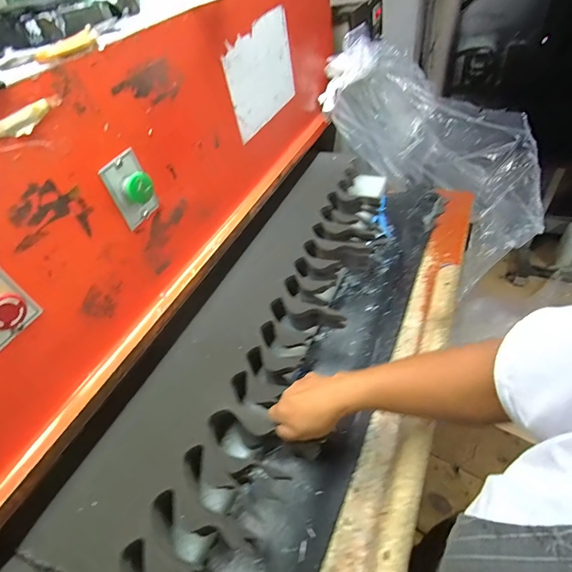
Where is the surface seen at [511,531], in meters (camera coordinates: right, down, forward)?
(0.142, 0.154, 0.227)

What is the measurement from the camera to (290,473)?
51.3cm

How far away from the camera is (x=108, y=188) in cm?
45.5

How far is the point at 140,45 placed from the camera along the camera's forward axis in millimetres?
446

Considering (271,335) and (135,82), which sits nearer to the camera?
(135,82)

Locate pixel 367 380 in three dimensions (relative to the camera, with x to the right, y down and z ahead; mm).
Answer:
(98, 114, 433)

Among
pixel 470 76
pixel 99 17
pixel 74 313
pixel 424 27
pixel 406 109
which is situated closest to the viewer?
pixel 74 313

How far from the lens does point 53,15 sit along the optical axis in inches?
18.83

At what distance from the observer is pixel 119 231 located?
1.584 ft

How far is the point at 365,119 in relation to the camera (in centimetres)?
90.0

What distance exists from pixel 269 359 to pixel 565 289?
209.2cm

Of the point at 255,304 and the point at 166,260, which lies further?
the point at 255,304

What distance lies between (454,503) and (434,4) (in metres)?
1.738

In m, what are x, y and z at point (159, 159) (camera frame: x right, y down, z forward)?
(-0.183, -0.183, 0.521)

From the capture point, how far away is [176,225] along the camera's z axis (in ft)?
1.884

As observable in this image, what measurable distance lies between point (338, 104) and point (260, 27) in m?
0.291

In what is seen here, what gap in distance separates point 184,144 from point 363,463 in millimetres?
539

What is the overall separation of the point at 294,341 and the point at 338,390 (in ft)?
0.553

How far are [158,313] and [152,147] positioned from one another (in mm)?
244

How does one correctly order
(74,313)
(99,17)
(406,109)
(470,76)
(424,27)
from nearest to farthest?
(74,313)
(99,17)
(406,109)
(424,27)
(470,76)

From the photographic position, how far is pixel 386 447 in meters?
0.512

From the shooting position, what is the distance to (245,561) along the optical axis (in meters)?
0.461
